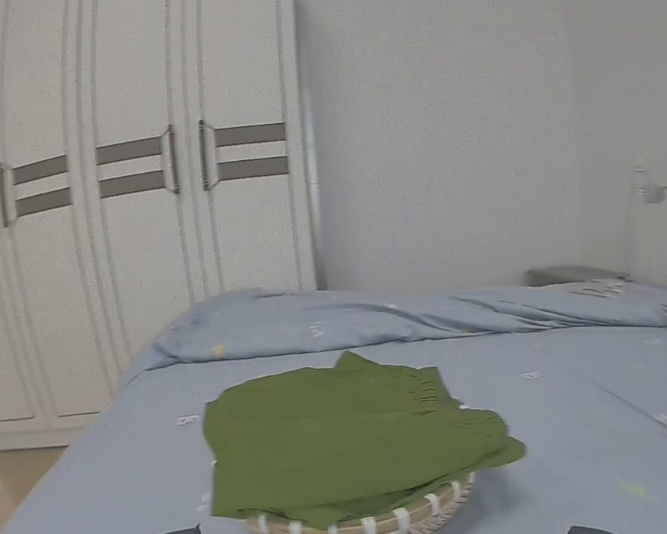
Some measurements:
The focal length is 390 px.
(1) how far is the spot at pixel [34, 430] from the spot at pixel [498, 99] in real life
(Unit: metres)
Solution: About 2.8m.
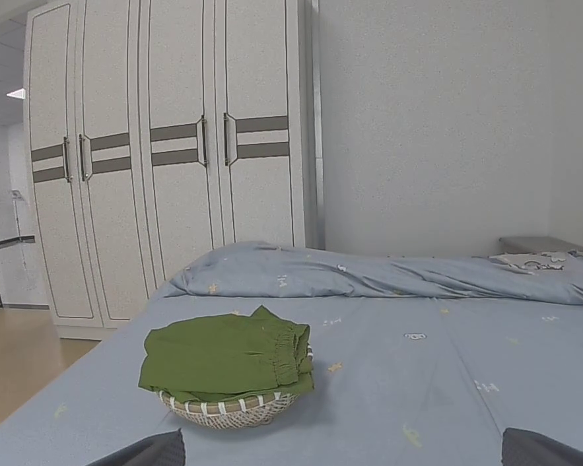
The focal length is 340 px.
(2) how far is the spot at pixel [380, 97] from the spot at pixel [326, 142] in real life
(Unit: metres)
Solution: About 0.4m.
